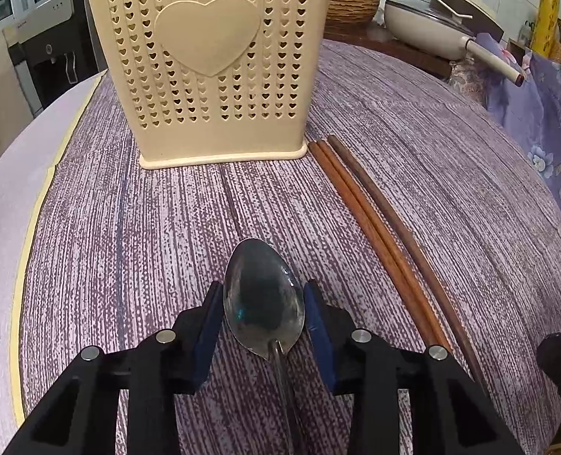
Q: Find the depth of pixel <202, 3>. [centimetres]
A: roughly 9.2 cm
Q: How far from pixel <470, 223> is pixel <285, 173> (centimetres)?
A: roughly 15.3 cm
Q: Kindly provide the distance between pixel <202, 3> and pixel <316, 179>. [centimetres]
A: roughly 13.6 cm
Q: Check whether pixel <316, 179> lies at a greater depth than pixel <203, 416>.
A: yes
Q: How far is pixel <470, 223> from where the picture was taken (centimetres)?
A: roughly 16.7 cm
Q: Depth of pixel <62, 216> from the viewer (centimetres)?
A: roughly 14.7 cm
